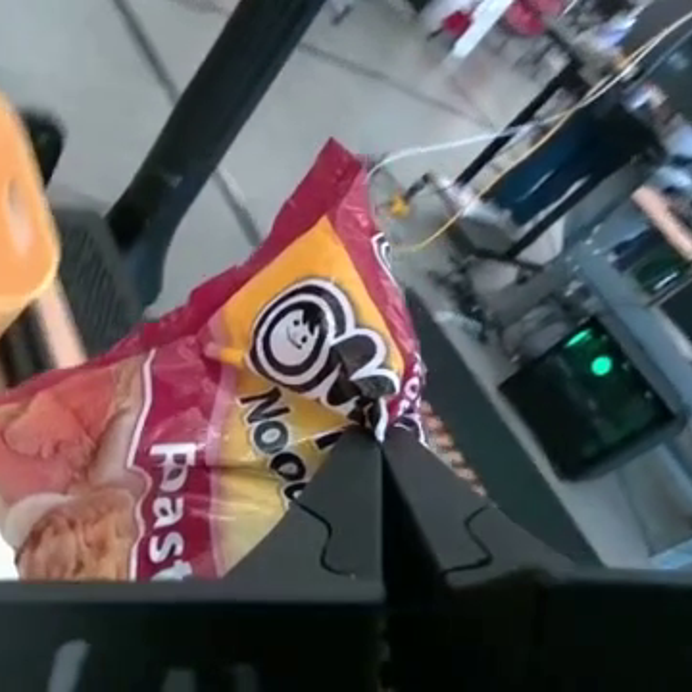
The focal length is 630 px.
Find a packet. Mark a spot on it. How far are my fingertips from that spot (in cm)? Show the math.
Where the fingertips would meet: pixel (367, 458), depth ~ 10.9 cm
Packet: pixel (141, 460), depth ~ 12.1 cm
Forward = object depth - fingertip depth = 12.1 - 10.9 = 1.2 cm
Right of the fingertips ~ -4.3 cm
Down from the fingertips ~ 0.3 cm
Straight-line distance = sqrt(forward**2 + right**2 + down**2) = sqrt(1.2**2 + (-4.3)**2 + 0.3**2) = 4.5 cm
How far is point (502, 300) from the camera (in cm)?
281.8
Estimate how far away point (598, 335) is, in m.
2.295
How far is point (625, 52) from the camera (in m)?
2.548
